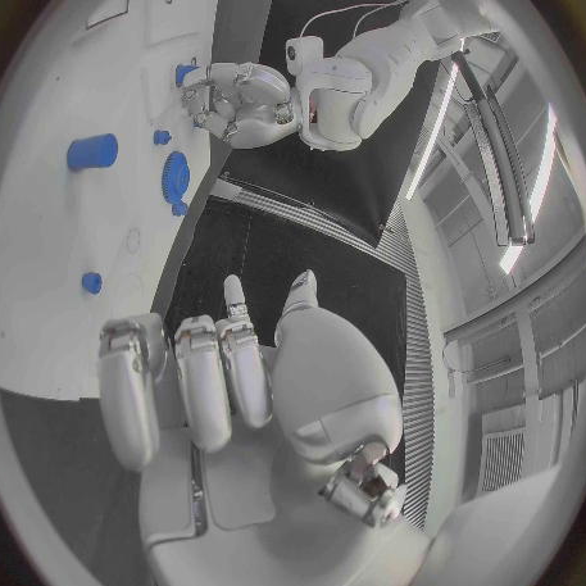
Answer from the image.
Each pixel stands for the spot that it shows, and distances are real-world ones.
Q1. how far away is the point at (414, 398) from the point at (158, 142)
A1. 64 in

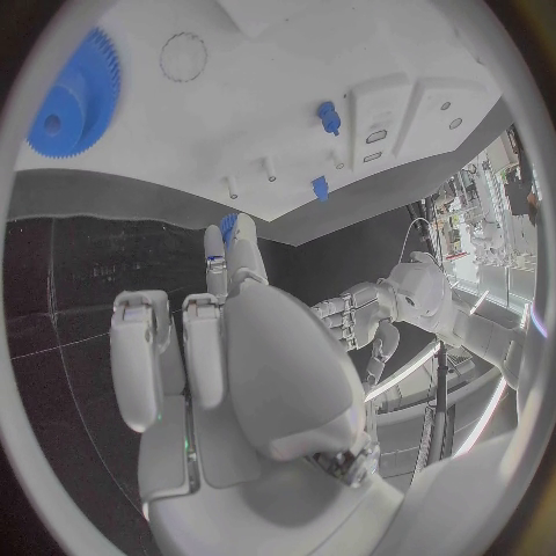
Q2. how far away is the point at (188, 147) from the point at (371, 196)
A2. 16 in

